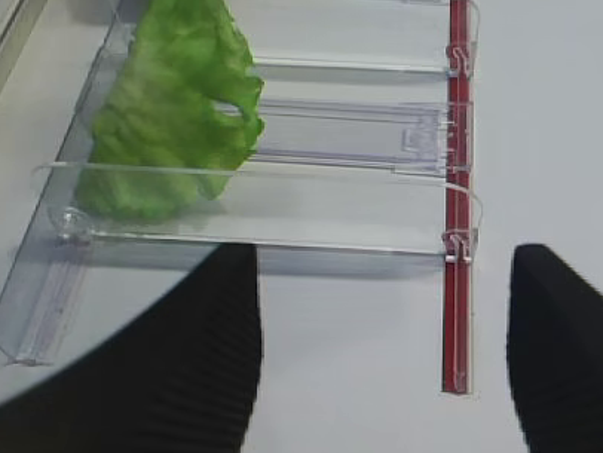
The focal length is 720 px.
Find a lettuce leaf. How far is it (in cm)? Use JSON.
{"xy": [171, 101], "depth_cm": 29.2}
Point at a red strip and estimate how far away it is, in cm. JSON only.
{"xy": [459, 303], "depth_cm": 29.9}
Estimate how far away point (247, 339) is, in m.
0.11
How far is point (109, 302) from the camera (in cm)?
29.8
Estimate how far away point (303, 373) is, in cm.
28.1
